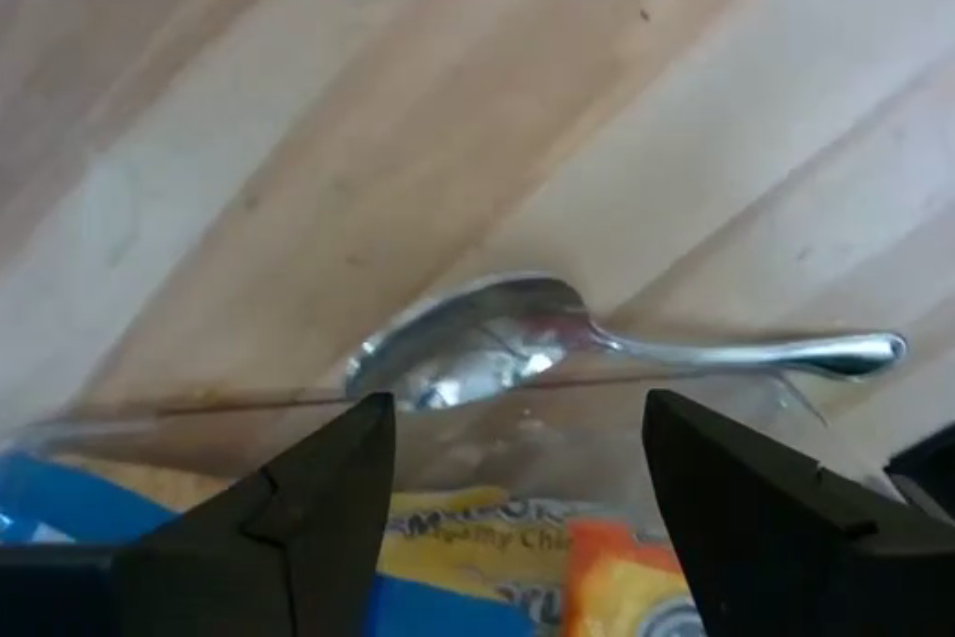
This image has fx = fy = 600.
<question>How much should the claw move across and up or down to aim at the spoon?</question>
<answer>0.8 centimeters to the left and 0.4 centimeters up in the gripper's own frame.</answer>
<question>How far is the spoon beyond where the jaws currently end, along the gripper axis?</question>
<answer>Something like 2.8 centimeters.</answer>
